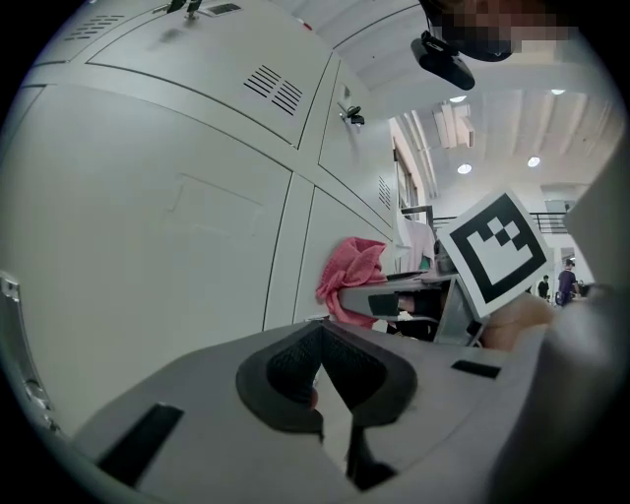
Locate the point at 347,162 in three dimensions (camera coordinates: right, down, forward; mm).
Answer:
(49, -138, 212)

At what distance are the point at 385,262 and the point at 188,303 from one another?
1.064 feet

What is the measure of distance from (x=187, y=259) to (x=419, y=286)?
0.543 feet

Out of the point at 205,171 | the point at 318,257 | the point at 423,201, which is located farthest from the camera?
the point at 423,201

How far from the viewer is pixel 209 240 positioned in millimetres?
91

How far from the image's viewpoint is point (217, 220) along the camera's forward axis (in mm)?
95

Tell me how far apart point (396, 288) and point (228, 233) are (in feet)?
0.450

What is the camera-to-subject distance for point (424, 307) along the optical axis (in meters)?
0.100

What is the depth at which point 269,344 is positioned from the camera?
7.2 centimetres

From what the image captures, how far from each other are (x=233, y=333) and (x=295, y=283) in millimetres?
71

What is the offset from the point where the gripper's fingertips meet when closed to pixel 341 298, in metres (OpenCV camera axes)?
(0.020, 0.003, 0.056)

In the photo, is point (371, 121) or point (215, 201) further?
point (371, 121)

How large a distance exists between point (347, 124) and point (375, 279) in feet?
0.882

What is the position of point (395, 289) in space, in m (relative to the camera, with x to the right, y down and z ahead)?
(0.064, 0.032, 0.111)

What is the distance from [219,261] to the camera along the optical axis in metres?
0.096

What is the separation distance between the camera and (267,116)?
0.117 meters

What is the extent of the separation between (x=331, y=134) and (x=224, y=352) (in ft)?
0.869

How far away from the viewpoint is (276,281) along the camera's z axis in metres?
0.129

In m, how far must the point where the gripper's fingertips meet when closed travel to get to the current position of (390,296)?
0.056

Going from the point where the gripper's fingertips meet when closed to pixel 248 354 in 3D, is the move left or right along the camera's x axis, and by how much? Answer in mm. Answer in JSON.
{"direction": "left", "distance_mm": 42}

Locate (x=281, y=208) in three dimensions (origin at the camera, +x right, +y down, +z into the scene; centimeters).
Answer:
(-3.3, -3.9, 13.2)

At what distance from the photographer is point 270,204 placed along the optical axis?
0.409ft

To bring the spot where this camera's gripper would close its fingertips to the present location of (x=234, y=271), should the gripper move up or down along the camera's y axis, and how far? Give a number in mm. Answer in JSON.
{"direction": "up", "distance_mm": 37}

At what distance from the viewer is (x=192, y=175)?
0.080 meters

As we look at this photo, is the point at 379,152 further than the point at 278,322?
Yes

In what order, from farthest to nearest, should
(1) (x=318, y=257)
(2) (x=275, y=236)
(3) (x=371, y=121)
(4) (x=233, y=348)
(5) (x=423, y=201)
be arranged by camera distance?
(5) (x=423, y=201) → (3) (x=371, y=121) → (1) (x=318, y=257) → (2) (x=275, y=236) → (4) (x=233, y=348)
